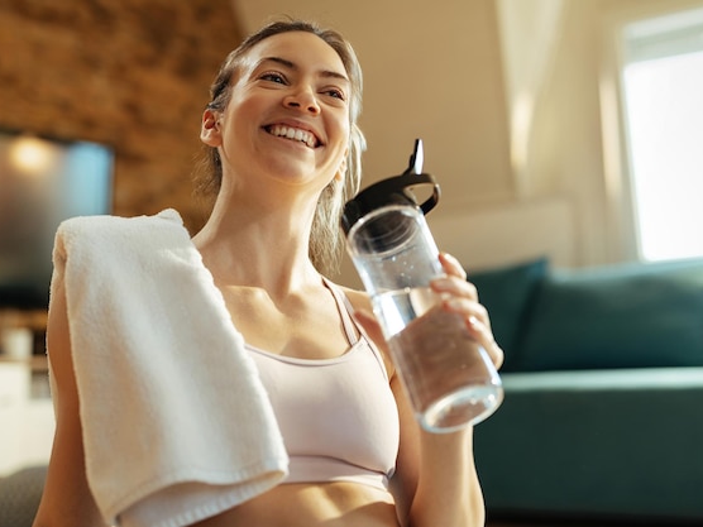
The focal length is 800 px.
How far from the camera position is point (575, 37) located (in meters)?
3.82

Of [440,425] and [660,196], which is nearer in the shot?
[440,425]

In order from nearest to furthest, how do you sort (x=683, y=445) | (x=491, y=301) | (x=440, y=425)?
(x=440, y=425) → (x=683, y=445) → (x=491, y=301)

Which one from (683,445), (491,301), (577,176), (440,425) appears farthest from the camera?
(577,176)

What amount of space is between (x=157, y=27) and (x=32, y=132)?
0.93 metres

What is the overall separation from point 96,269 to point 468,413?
0.36 metres

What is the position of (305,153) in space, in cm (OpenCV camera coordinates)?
(-5, -13, 92)

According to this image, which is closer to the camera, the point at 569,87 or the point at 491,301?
the point at 491,301

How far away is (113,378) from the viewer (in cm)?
70

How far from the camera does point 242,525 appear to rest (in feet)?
2.46

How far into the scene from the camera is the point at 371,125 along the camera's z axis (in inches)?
157

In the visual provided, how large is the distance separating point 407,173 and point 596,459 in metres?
1.75

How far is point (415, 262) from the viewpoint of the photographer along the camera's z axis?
2.44ft

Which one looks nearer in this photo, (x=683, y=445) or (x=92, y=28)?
(x=683, y=445)

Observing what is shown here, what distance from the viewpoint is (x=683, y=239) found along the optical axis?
3571 mm

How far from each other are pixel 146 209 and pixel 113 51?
0.80 meters

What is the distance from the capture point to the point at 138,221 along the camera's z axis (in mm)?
813

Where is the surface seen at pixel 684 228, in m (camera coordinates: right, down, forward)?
(1.48, -0.16, 3.57)

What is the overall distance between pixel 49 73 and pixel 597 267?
8.85 feet

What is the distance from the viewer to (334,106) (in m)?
0.98

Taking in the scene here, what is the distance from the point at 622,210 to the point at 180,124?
227 centimetres

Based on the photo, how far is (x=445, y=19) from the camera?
361 cm

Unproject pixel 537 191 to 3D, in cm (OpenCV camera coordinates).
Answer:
(90, -35, 387)
